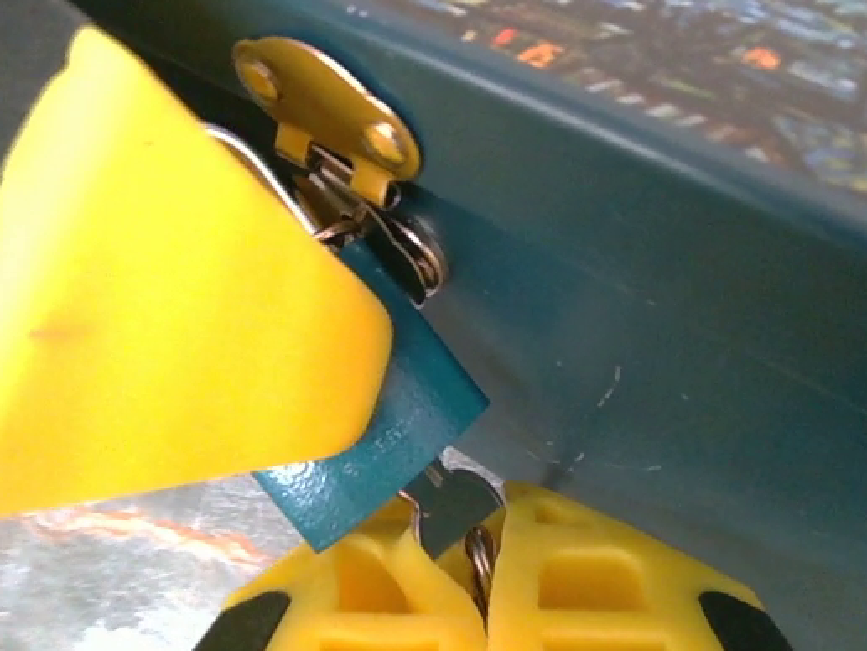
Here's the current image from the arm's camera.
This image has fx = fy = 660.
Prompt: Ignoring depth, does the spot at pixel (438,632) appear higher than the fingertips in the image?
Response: No.

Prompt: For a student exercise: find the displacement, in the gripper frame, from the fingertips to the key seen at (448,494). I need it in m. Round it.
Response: Should be 0.01 m left, 0.01 m up and 0.00 m back.

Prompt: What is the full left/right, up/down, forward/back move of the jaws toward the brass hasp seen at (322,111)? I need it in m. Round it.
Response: Move 0.02 m left, 0.06 m up and 0.00 m back.

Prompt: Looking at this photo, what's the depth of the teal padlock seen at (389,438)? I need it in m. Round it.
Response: Depth: 0.07 m.

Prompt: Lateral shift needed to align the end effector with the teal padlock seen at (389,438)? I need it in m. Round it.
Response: Should be 0.01 m left.

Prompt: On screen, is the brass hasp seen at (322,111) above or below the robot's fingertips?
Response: In the image, the brass hasp seen at (322,111) is above the robot's fingertips.

